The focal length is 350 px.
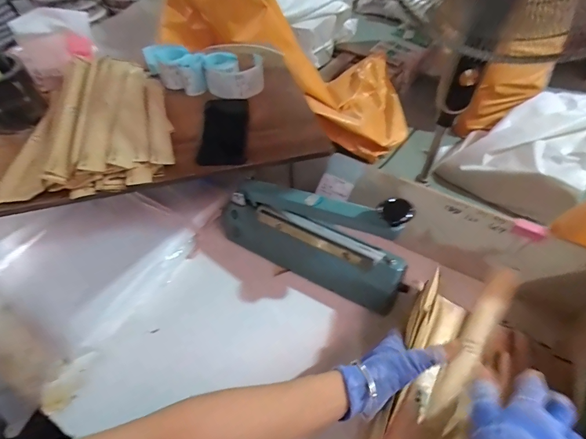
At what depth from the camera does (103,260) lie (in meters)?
0.599

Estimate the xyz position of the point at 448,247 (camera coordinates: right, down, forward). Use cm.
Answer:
(25.8, 4.6, 58.4)

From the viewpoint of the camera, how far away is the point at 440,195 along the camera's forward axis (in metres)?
0.540

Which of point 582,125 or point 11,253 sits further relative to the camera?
point 582,125

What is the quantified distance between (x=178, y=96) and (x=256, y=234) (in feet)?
1.018

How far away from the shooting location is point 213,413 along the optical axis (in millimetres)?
316

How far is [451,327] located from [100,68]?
0.685 metres

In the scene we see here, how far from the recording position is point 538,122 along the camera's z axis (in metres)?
1.317

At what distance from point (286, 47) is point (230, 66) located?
83.7 centimetres

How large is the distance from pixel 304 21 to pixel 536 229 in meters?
1.474

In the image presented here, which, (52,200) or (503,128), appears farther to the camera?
(503,128)

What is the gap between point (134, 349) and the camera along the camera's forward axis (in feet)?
1.731

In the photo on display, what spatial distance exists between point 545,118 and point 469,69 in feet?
3.078

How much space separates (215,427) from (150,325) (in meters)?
0.280

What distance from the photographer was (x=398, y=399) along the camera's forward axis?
38.4 cm

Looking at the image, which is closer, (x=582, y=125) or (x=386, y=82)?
(x=582, y=125)

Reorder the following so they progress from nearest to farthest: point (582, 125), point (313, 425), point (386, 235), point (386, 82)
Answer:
point (313, 425) → point (386, 235) → point (582, 125) → point (386, 82)

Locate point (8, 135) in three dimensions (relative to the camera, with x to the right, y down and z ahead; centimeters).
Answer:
(-49.7, -14.6, 62.3)

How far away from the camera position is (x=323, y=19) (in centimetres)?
169.5

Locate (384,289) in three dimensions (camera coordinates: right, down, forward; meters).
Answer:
(0.138, 0.105, 0.534)

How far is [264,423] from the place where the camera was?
327mm

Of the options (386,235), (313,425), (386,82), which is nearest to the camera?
(313,425)

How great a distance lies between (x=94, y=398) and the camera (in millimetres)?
488
